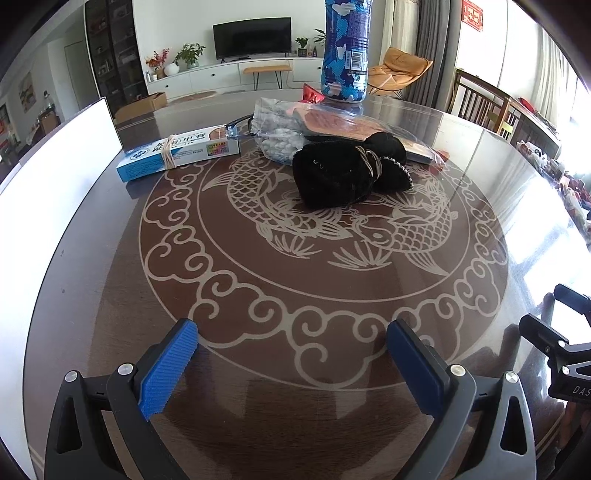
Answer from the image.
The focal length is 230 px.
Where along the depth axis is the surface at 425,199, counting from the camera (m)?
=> Close to 0.189 m.
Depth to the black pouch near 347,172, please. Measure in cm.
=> Roughly 16.1 cm from the viewpoint.
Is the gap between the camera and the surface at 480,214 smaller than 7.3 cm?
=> Nope.
